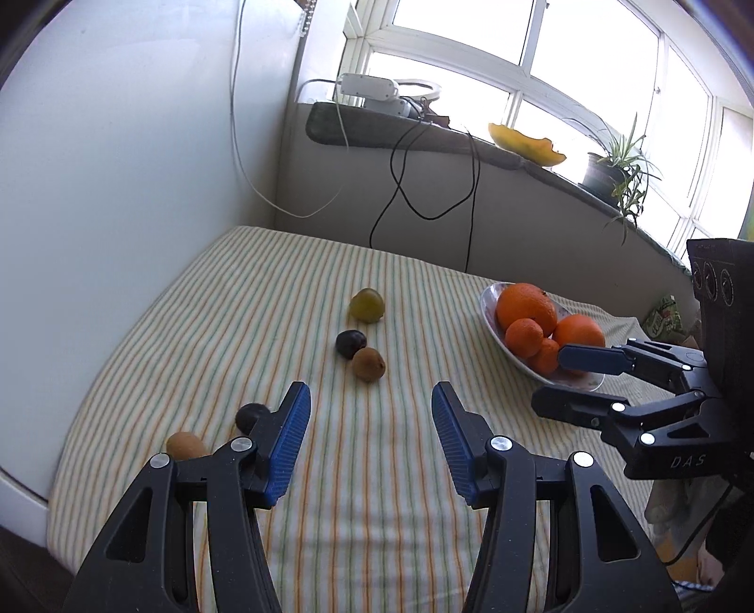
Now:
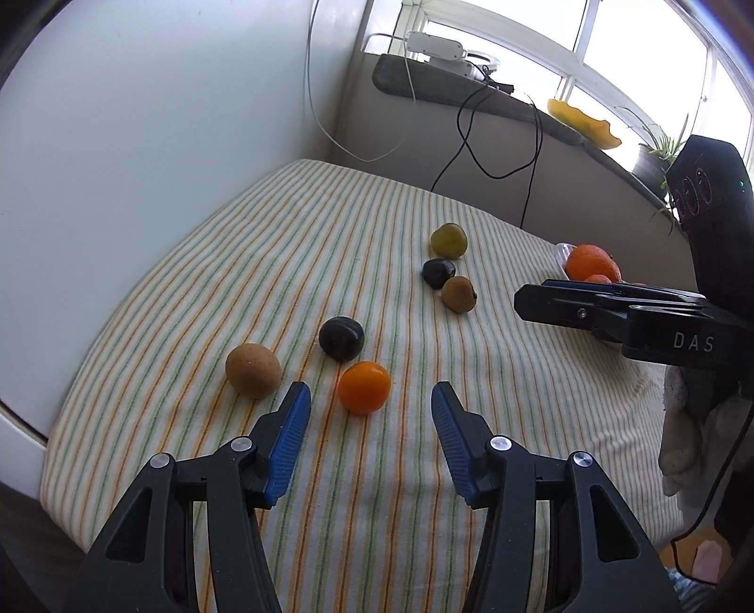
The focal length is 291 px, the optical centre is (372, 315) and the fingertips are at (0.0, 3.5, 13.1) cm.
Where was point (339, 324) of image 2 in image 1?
[249, 411]
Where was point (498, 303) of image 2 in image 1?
[414, 364]
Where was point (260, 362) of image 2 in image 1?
[187, 450]
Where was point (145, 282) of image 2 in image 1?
[103, 375]
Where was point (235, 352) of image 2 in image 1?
[170, 440]
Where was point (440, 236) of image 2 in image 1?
[356, 304]
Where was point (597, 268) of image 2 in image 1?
[526, 309]
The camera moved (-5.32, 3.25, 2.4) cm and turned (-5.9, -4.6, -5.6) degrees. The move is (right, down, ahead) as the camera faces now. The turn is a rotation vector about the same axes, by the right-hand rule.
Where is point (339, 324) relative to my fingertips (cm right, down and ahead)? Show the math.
Match in image 1: (249, 411)
Lens distortion: too large to triangulate
Depth by eye ≈ 15.3 cm
Right of the camera = (x - centre x) × depth / focal length = (339 - 372) × 15.3 / 291 = -1.7 cm
Down from the camera = (y - centre y) × depth / focal length = (324 - 315) × 15.3 / 291 = 0.5 cm
Offset = (right, down, depth) - fingertips = (-1.7, 0.5, 15.3) - (0.0, 3.5, 13.1) = (-1.7, -3.0, 2.2) cm
Would the fingertips close on that exact spot? no
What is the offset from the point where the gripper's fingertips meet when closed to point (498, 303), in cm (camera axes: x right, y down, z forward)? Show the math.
Match in image 1: (414, 364)
Lens distortion: too large to triangulate
Depth by eye ≈ 23.4 cm
Right of the camera ≈ 10.9 cm
Down from the camera ≈ -1.0 cm
Offset = (right, down, depth) - fingertips = (10.9, -1.0, 23.4) - (0.0, 3.5, 13.1) = (10.9, -4.5, 10.3) cm
Would the fingertips close on that exact spot? no
